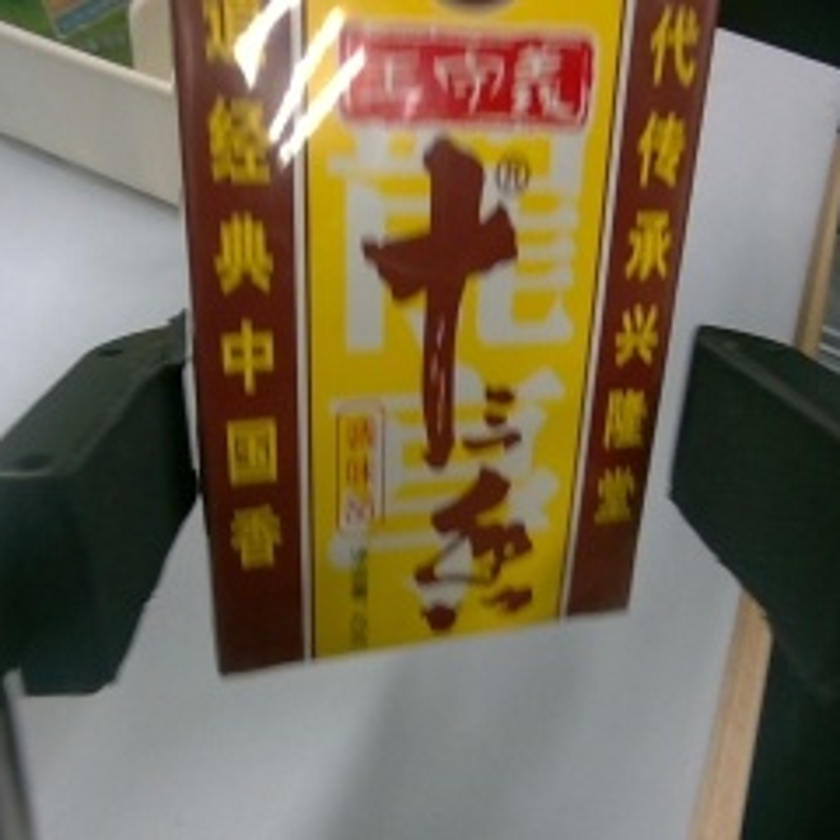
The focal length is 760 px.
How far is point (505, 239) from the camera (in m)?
0.08
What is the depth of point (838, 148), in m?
0.30
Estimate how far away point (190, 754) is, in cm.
14.9
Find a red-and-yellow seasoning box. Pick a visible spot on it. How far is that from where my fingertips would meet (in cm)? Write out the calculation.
Where the fingertips would meet: pixel (422, 387), depth ≈ 10.8 cm
Red-and-yellow seasoning box: pixel (442, 148), depth ≈ 7.5 cm
Ahead = object depth - fingertip depth = 7.5 - 10.8 = -3.3 cm
Right of the fingertips ≈ 0.1 cm
Down from the fingertips ≈ -2.2 cm
Straight-line distance = √(ahead² + right² + down²) = √((-3.3)² + 0.1² + (-2.2)²) = 4.0 cm
